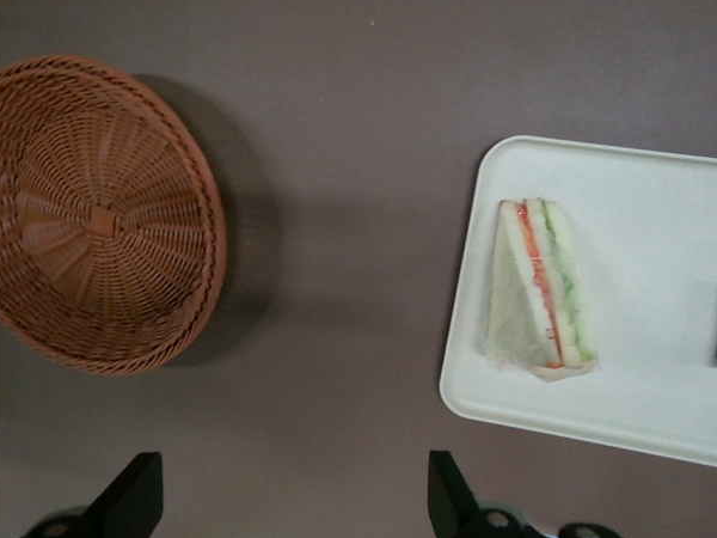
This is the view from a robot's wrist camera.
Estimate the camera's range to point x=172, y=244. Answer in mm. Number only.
454
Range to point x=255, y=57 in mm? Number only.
413
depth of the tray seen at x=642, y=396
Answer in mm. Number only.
423
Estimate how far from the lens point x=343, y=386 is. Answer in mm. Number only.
477
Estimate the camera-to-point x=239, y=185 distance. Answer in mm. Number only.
444
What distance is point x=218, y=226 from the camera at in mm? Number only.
394
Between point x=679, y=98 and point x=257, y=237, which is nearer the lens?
point x=679, y=98
